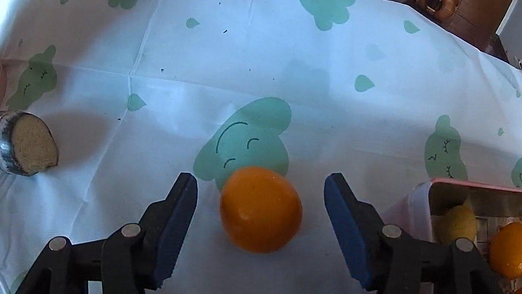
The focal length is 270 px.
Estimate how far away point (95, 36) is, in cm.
15.8
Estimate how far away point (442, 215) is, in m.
0.121
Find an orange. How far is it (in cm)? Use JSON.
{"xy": [261, 209], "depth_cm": 9.4}
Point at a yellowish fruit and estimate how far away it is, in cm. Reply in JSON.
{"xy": [456, 222], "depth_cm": 10.7}
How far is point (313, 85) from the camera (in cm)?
16.6
